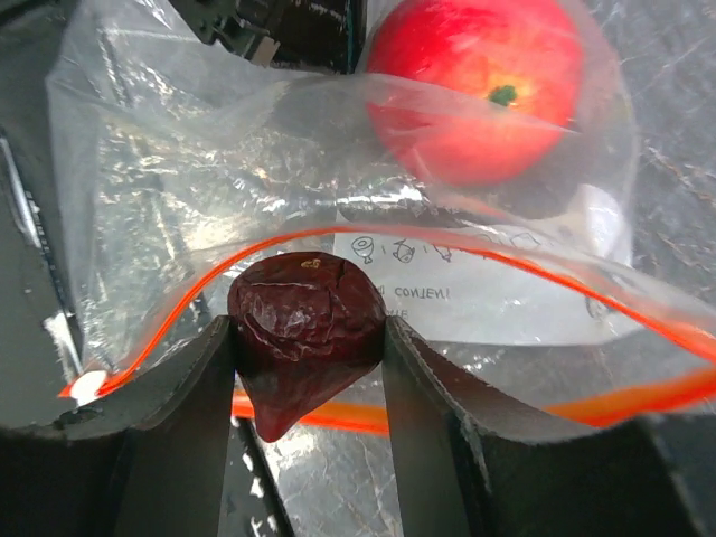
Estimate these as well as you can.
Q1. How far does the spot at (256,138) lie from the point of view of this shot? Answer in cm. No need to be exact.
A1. 22 cm

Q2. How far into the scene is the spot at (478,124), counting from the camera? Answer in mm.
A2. 163 mm

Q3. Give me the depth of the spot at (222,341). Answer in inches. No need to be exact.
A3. 5 in

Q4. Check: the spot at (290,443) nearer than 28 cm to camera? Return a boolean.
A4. true

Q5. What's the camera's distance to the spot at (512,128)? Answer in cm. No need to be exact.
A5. 16 cm

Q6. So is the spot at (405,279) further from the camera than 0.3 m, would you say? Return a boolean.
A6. false

